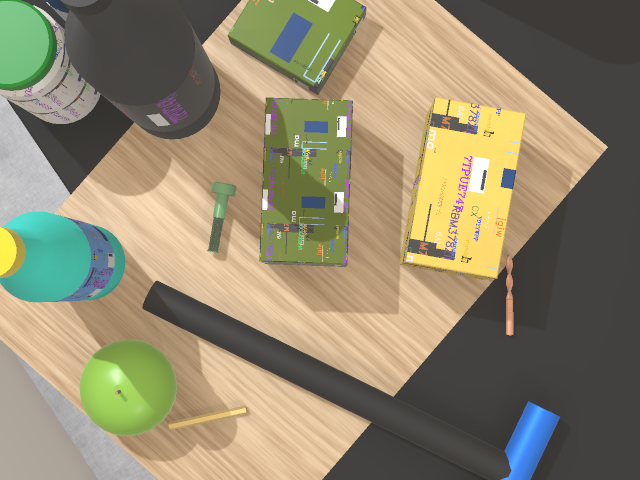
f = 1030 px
Which lies at a shorter distance from the camera: the spot at pixel (337, 22) or the spot at pixel (43, 55)? Answer: The spot at pixel (43, 55).
If I'm looking through this camera, how far away is the box @ (298, 36)? A rough figure will do. Answer: About 31in.
What's the distance from my viewpoint to the spot at pixel (345, 433)? A rough figure will do. Answer: About 32in.
Tell me if the spot at pixel (432, 455) is nearer to the camera than 20in. Yes or no? Answer: No.
